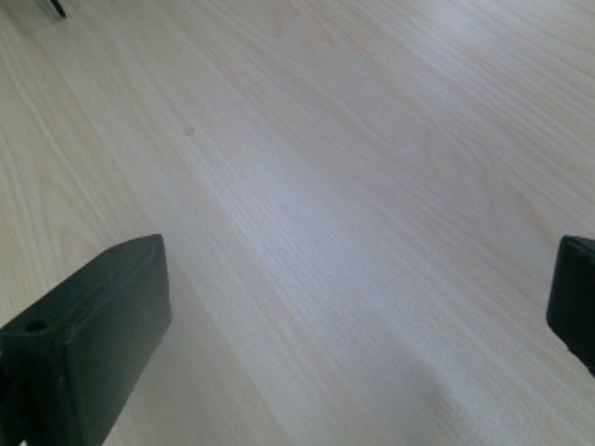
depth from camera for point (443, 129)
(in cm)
about 21.4 cm
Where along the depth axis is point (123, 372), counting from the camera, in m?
about 0.076 m
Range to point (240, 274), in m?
about 0.186 m
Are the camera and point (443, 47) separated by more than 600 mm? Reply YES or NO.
NO
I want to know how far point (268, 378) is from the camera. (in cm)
about 16.3 cm
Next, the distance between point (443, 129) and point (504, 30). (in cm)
about 9.4 cm
